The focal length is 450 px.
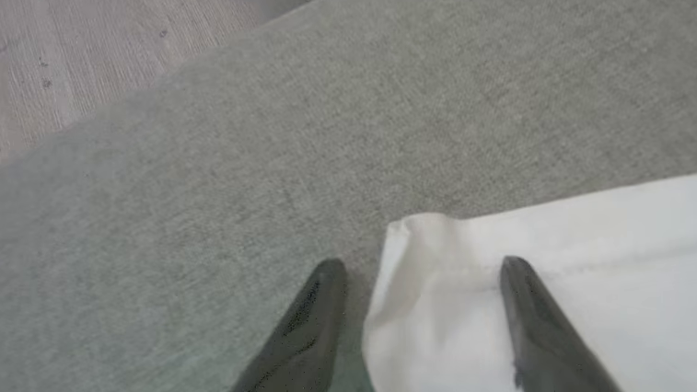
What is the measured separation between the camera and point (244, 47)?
0.142 meters

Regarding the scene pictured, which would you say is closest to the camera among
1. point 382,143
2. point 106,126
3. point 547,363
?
point 547,363

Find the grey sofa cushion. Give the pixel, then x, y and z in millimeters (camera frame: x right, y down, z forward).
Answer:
[108, 270], at (-59, 19, 120)

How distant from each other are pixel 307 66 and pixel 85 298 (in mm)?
83

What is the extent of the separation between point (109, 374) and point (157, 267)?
26 mm

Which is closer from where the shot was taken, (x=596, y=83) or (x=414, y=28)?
(x=596, y=83)

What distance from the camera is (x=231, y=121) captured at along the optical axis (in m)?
0.131

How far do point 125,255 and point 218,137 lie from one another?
38 millimetres

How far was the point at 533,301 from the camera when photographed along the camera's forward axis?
0.085 meters

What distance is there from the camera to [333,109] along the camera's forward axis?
0.125m

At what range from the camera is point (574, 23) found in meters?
0.119

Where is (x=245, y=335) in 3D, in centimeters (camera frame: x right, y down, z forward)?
(-2.3, 3.2, 10.4)

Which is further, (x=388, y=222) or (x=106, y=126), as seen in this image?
(x=106, y=126)

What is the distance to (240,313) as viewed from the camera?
0.107m

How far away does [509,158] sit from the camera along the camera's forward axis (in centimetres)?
10.6

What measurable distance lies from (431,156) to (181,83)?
0.078m

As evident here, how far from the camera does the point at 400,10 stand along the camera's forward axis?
0.134 metres

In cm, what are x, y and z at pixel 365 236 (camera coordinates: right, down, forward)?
(0.4, 1.0, 10.7)
